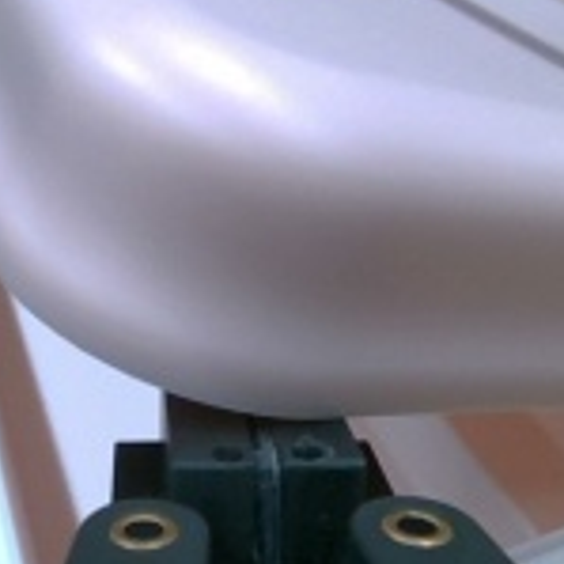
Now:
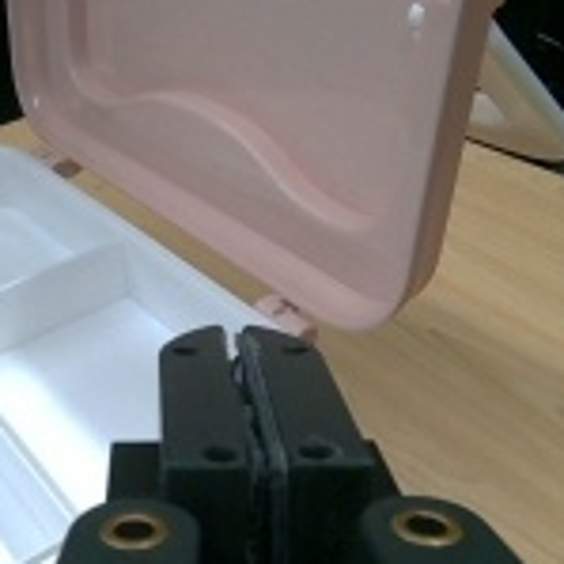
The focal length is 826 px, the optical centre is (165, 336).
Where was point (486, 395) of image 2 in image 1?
out of view
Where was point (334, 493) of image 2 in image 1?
on the gripper
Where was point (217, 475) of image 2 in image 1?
on the gripper
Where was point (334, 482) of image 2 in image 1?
on the gripper
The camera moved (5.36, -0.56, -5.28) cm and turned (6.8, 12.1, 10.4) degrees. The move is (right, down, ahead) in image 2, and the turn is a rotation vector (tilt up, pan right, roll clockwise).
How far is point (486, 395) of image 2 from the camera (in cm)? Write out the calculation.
In image 1: out of view, so can't triangulate
Estimated depth ~ 38.5 cm
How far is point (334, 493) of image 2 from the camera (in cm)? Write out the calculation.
In image 1: it moves with the camera, so can't triangulate
Estimated depth ~ 7.9 cm
